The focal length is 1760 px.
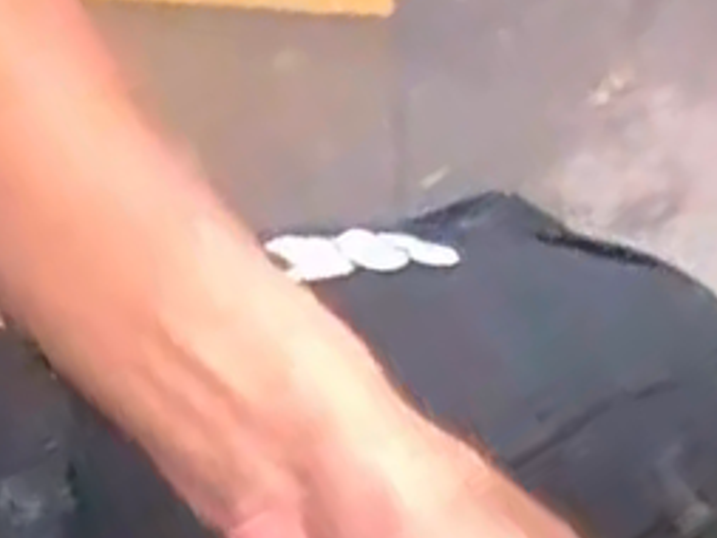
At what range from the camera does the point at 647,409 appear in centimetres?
65.4

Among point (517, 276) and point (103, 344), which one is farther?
point (517, 276)

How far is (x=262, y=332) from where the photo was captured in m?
0.436

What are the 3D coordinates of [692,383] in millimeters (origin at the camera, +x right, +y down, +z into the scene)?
(123, 42, 652)

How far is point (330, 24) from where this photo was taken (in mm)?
1020

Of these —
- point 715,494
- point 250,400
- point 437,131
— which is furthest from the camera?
point 437,131

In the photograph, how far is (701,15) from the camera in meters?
1.089

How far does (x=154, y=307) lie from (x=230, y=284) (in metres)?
0.020

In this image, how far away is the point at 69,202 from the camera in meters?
0.461

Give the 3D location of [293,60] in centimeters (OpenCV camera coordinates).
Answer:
(-3.8, -12.0, 100.9)

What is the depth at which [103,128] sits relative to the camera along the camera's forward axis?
463mm

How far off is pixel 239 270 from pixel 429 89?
0.577 m

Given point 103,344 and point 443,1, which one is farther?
point 443,1

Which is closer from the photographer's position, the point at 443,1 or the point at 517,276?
the point at 517,276

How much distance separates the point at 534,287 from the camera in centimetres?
67.4

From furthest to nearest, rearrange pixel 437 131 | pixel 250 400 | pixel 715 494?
pixel 437 131 → pixel 715 494 → pixel 250 400

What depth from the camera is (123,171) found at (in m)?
0.458

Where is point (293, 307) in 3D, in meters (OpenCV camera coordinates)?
(-0.016, 0.010, 0.440)

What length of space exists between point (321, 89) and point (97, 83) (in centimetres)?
54.4

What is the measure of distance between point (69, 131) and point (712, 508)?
29.9 centimetres

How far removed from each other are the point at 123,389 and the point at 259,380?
39 mm

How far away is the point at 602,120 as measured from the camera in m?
0.984

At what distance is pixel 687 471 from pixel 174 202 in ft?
0.891
